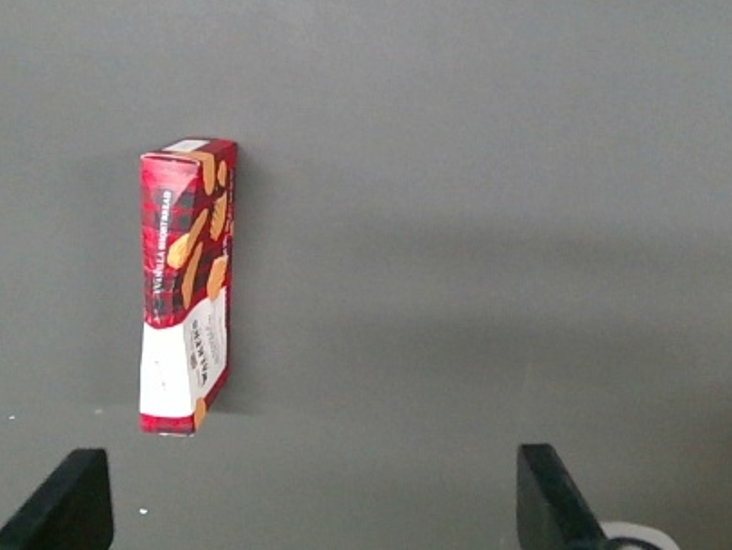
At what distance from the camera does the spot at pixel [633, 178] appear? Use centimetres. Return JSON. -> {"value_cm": 53.5}
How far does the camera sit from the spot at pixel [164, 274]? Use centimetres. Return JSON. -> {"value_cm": 47.7}
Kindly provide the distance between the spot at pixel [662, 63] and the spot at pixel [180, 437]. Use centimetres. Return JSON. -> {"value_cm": 50.2}
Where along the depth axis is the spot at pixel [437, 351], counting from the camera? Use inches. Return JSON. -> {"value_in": 23.0}
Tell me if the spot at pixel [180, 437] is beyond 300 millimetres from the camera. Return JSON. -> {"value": true}
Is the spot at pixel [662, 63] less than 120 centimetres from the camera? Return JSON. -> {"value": true}
